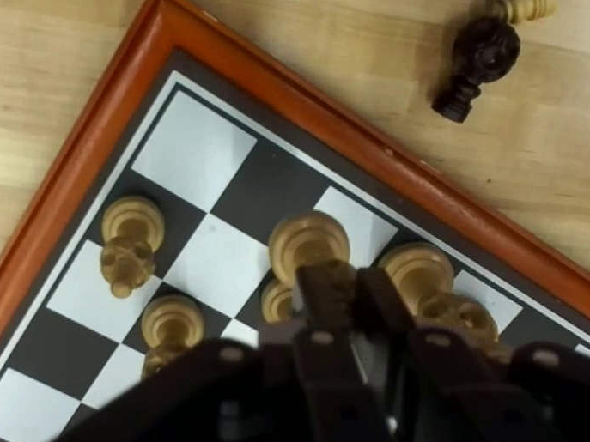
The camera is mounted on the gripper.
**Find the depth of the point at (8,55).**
approximately 26.6 cm

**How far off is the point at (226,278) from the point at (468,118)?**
approximately 13.7 cm

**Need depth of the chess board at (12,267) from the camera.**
approximately 27.9 cm

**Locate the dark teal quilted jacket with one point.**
I don't see the dark teal quilted jacket anywhere in the frame.

